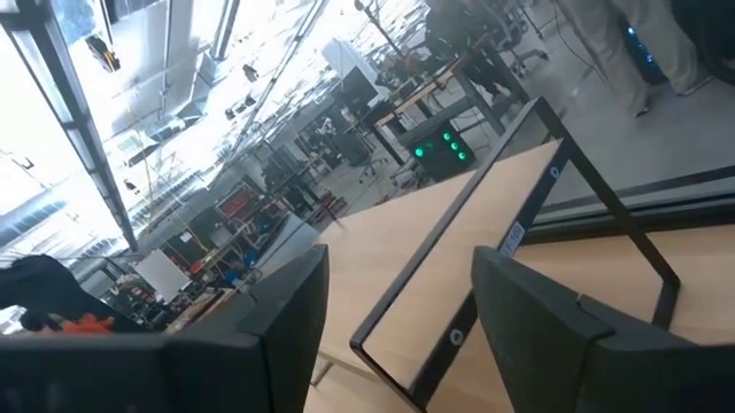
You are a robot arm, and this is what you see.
From the viewpoint of this photo, the spot at pixel 125,147 is 3.49 m away.
Looking through the camera, the spot at pixel 303,309 is about 0.08 m away.
The range from the camera to the spot at pixel 641,146 is 1.91 m.
In the depth comparison of the spot at pixel 110,257 and the spot at pixel 296,347, the closer one is the spot at pixel 296,347.
The z-distance from the camera to the spot at pixel 59,208 is 3.24 m.
The distance of the spot at pixel 303,309 from the spot at pixel 441,372 is about 0.12 m.
The camera sees the spot at pixel 441,372 at a depth of 0.17 m.
